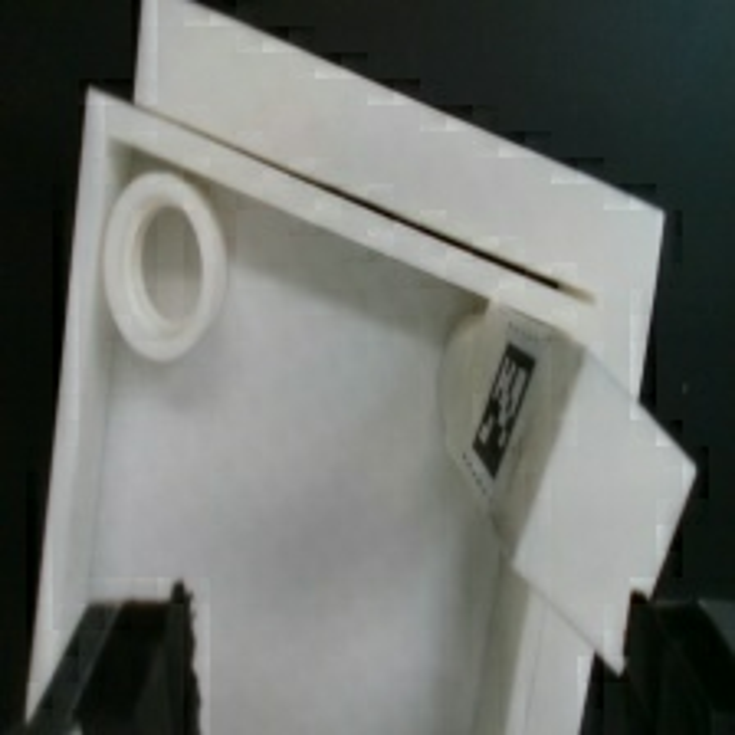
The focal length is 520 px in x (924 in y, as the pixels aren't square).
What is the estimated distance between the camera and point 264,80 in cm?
16.0

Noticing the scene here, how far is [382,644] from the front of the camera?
20.6 cm

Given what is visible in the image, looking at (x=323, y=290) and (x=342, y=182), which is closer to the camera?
(x=342, y=182)

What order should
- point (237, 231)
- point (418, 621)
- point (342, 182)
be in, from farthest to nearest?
point (418, 621), point (237, 231), point (342, 182)

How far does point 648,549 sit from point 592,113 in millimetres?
118

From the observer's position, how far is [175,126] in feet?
0.517

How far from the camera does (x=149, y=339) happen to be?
163mm

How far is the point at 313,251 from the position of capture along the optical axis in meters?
0.190

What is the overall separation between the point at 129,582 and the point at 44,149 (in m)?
0.092

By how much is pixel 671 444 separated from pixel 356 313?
10.9cm

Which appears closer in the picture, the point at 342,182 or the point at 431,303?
the point at 342,182

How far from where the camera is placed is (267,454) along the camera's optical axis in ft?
0.640

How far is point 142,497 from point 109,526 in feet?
0.043

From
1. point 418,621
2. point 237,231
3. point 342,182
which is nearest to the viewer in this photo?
point 342,182

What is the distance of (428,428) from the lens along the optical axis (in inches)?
7.90

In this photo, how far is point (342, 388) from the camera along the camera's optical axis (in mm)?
196

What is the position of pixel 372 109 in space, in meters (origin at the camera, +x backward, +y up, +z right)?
(-0.164, 0.045, 0.000)

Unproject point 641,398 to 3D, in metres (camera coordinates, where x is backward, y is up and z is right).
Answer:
(-0.213, -0.009, 0.110)

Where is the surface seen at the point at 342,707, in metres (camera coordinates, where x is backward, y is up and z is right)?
(-0.207, -0.077, -0.012)

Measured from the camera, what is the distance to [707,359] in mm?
214

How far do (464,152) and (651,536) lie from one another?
8.6 centimetres

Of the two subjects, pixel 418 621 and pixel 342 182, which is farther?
pixel 418 621

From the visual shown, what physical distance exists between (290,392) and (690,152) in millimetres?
166
